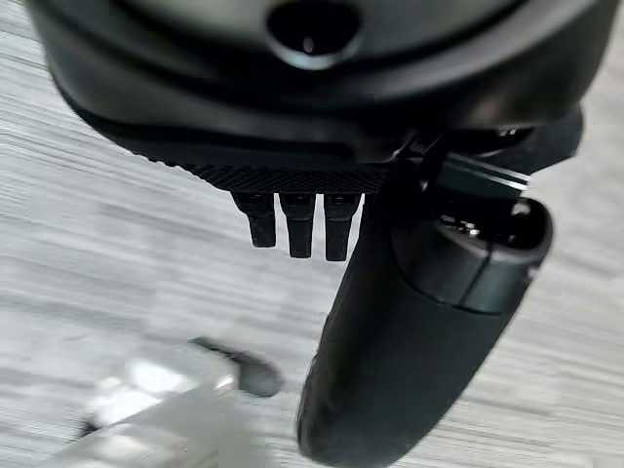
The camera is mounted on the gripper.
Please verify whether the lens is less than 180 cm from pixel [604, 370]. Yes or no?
Yes
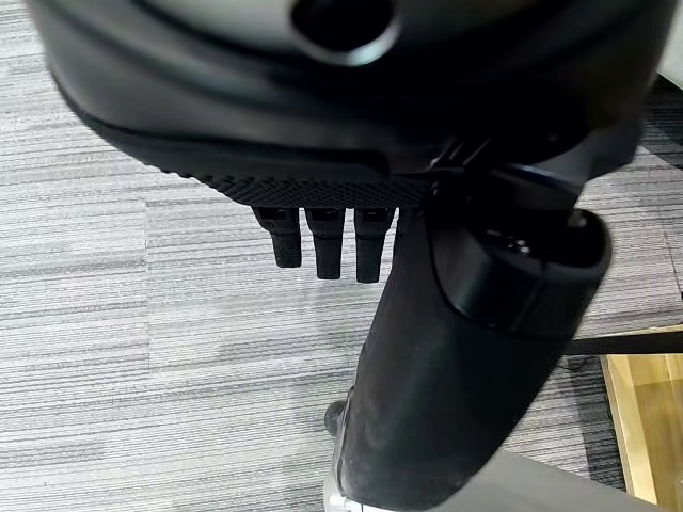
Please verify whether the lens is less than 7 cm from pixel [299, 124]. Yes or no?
Yes
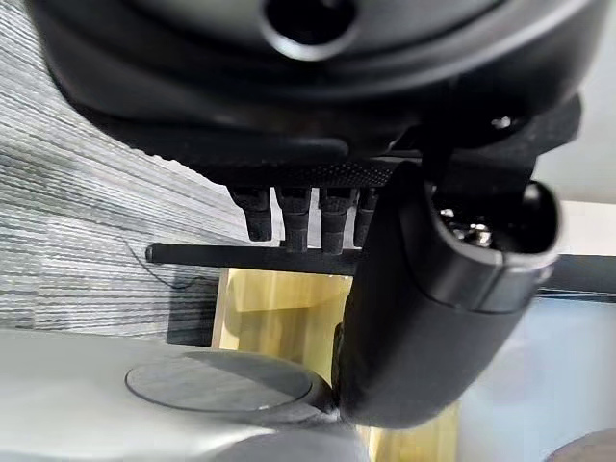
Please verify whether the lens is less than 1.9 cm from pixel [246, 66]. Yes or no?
No
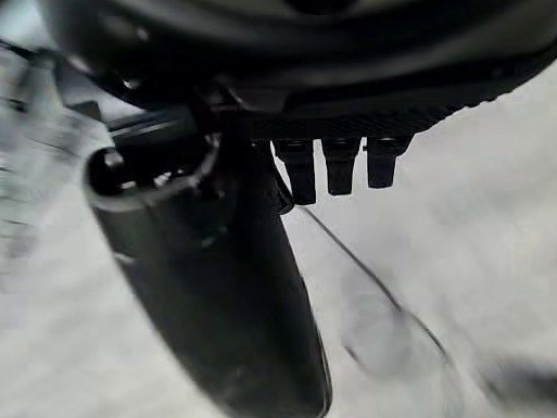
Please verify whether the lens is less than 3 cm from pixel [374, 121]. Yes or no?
No
